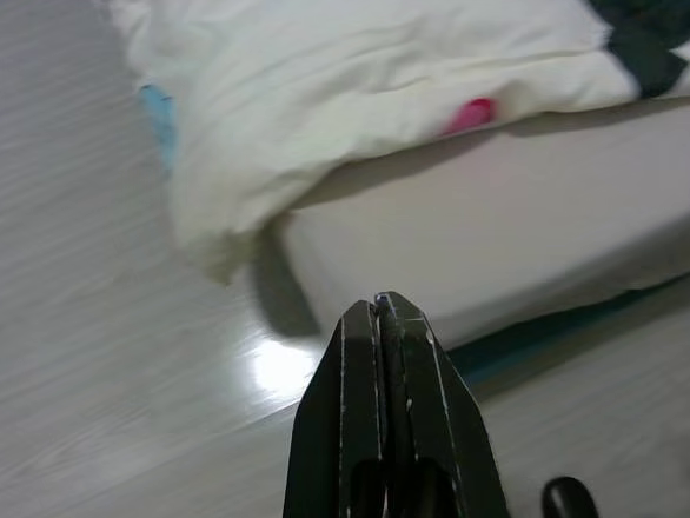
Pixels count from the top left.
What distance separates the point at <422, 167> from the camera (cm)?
about 40.2 centimetres
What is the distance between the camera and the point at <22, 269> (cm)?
about 84.4 centimetres
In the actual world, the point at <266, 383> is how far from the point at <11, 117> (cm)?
about 71.1 centimetres
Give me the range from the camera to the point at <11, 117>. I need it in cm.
about 91.3 centimetres
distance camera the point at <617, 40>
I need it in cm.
about 39.0 centimetres
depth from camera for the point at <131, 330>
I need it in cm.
about 81.7 centimetres
